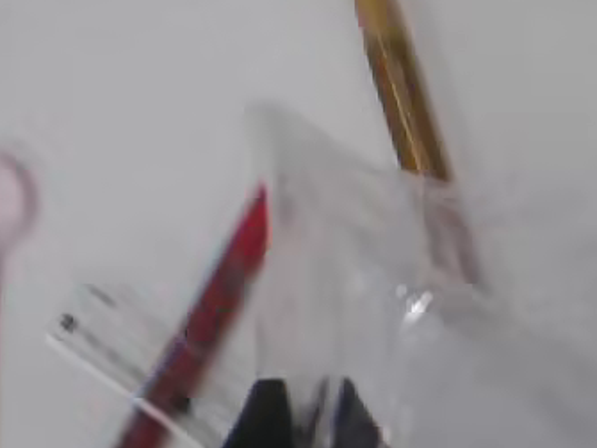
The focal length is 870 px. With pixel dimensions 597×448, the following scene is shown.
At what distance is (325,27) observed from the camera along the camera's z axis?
30.5 cm

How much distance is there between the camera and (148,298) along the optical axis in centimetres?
32.8

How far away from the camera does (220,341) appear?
0.318 m

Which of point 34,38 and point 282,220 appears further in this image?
point 34,38

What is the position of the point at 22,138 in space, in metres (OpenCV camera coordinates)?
(-0.107, -0.033, 0.342)

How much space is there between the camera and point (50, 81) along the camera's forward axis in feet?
1.108

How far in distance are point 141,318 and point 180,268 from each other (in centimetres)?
2.3

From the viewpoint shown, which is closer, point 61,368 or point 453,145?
point 453,145

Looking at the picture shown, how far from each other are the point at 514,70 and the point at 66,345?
19.4 cm

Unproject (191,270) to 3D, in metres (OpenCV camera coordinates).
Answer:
(-0.039, 0.017, 0.323)

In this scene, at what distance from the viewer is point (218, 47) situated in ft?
1.040

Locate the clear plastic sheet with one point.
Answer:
(533, 365)

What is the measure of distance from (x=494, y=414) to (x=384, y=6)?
0.457 feet

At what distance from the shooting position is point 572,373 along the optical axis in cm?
28.3

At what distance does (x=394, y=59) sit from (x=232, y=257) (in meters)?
0.087

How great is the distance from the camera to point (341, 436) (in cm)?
9.9

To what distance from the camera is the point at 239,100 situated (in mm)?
315

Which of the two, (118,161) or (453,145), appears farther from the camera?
(118,161)
